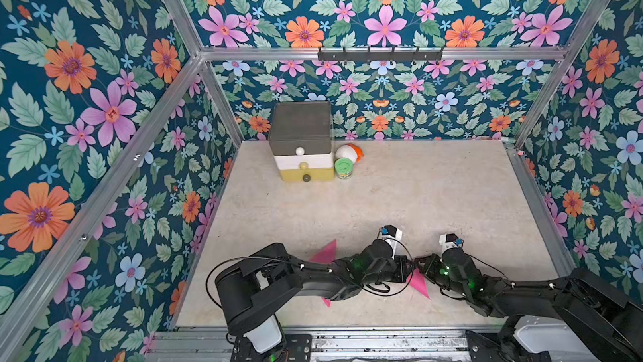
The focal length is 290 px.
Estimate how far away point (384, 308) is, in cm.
82.0
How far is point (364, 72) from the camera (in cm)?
102.5
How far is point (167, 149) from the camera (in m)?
0.84
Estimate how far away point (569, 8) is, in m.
0.86
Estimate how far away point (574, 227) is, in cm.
95.3
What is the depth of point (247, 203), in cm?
104.1
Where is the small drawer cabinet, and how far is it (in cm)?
(301, 144), 95.6 cm
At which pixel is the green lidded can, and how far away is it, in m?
(344, 167), 1.070 m
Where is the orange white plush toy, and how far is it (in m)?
(347, 150), 1.119 m
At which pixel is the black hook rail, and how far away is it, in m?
(345, 56), 0.931 m
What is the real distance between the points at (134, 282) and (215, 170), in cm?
46.1
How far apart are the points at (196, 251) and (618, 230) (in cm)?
126.4
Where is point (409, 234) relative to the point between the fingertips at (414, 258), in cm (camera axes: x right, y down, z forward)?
-0.2, -5.6, 7.2
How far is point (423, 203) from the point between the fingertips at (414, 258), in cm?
22.1
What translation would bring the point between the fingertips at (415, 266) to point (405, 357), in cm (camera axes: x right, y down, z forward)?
-4.3, 19.7, -9.5
